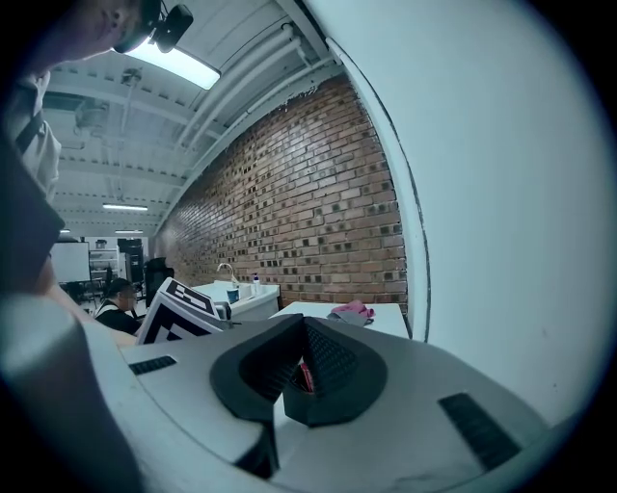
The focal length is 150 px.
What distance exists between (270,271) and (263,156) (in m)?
1.04

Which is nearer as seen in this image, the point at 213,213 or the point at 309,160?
the point at 309,160

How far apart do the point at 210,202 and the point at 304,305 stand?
182.0cm

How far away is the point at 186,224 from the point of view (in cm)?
219.3

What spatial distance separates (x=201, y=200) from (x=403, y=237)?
2.55 metres

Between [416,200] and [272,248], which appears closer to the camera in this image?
[416,200]

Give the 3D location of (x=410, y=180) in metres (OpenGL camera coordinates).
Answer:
(0.282, 0.180, -0.340)

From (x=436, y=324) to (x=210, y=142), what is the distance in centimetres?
303.6

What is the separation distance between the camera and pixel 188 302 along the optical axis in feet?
0.37

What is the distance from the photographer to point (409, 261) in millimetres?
605

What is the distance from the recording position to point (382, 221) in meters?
0.75

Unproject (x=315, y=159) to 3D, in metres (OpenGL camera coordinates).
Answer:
(0.045, 0.602, -0.936)

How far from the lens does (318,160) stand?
92.6 centimetres

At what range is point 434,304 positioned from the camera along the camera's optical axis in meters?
0.28

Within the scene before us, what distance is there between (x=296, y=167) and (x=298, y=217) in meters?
0.39

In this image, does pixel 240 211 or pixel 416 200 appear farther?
pixel 240 211

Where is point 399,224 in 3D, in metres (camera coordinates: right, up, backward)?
(0.486, 0.108, -0.708)

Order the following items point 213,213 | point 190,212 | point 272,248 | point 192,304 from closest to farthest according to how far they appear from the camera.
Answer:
point 192,304 → point 272,248 → point 213,213 → point 190,212

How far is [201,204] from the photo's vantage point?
6.155ft

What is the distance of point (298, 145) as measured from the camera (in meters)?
1.01

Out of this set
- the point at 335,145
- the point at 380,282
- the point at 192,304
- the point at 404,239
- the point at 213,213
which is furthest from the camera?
the point at 213,213

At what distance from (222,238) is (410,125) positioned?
177.5cm

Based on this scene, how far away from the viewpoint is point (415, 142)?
250 mm
